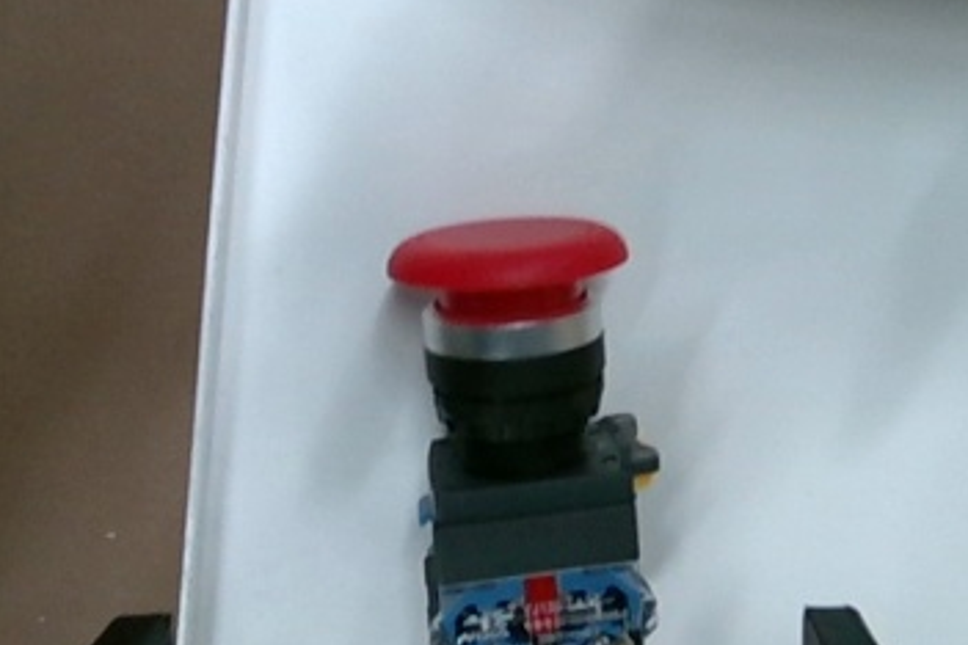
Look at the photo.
Question: In the picture, do the jaws of the gripper sit to the left or to the right of the open drawer located at (x=304, y=128)?
Options: right | left
Answer: right

Question: Is the gripper's aim within 3 cm of the button located at (x=519, y=458)?
Options: No | Yes
Answer: Yes

Question: Which direction in the image, down or up, should the open drawer located at (x=304, y=128) be moved toward the button located at (x=519, y=458)?
Options: down | up
Answer: down

